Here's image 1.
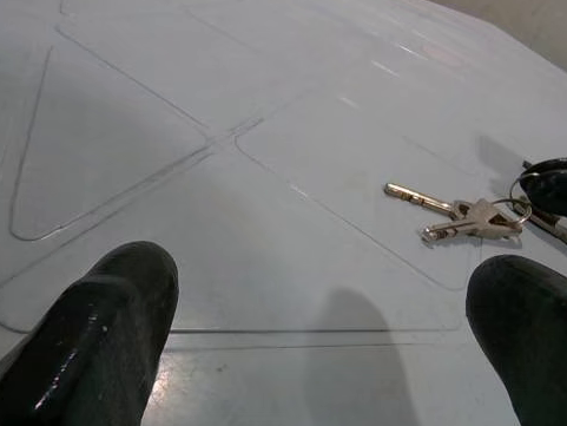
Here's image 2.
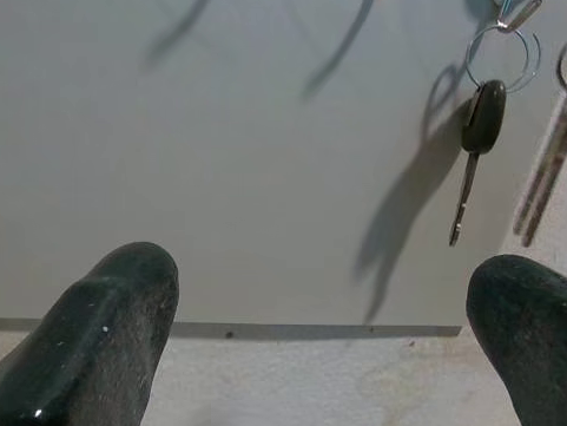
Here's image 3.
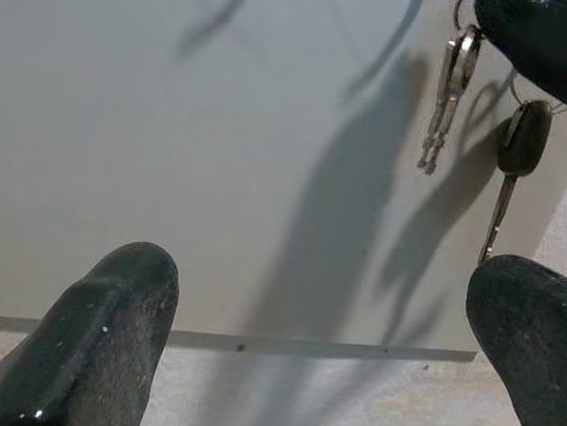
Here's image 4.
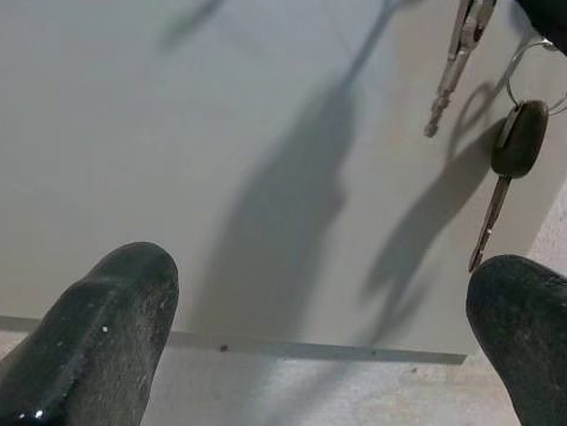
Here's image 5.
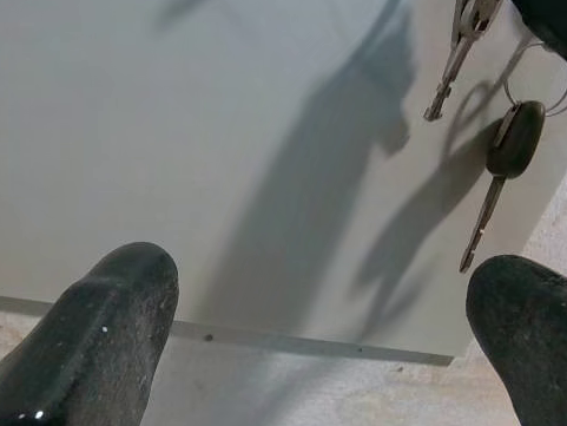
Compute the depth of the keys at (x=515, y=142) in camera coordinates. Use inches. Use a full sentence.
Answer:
Measured from the camera, the keys at (x=515, y=142) is 7.8 inches away.
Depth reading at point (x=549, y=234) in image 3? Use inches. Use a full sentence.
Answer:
From the lens, point (x=549, y=234) in image 3 is about 10.2 inches away.
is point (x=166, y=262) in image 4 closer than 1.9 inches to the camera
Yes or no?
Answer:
no
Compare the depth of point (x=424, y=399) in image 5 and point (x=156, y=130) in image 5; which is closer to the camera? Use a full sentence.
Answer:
Comparing point (x=424, y=399) in image 5 with point (x=156, y=130) in image 5, the nearer to the camera is point (x=156, y=130) in image 5.
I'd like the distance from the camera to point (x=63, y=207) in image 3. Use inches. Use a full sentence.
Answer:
The distance from the camera to point (x=63, y=207) in image 3 is 6.8 inches.
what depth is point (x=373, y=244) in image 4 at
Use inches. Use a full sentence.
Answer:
Along the camera's viewing axis, point (x=373, y=244) in image 4 is 8.6 inches out.
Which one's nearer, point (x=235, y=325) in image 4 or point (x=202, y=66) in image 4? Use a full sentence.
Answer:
Weighing point (x=235, y=325) in image 4 against point (x=202, y=66) in image 4 for camera distance, the nearer is point (x=202, y=66) in image 4.
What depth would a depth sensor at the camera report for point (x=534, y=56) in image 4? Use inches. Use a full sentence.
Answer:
Relative to the camera, point (x=534, y=56) in image 4 sits at a depth of 8.2 inches.
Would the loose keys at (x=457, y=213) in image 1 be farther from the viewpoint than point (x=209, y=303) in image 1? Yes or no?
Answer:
yes
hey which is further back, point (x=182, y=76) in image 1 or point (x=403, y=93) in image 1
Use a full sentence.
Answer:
Between point (x=182, y=76) in image 1 and point (x=403, y=93) in image 1, the more distant from the lens is point (x=403, y=93) in image 1.
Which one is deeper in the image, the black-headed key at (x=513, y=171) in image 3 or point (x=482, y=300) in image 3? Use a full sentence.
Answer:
Ranking point (x=482, y=300) in image 3 and the black-headed key at (x=513, y=171) in image 3 by depth, the farther comes out as the black-headed key at (x=513, y=171) in image 3.
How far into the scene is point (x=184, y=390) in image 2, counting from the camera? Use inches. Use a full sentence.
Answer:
The distance from the camera to point (x=184, y=390) in image 2 is 9.3 inches.
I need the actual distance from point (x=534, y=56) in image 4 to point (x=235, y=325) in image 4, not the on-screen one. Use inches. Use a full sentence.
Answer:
The estimated distance from point (x=235, y=325) in image 4 to point (x=534, y=56) in image 4 is 7.0 inches.
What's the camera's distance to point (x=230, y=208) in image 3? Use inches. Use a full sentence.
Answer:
The range from the camera to point (x=230, y=208) in image 3 is 7.6 inches.
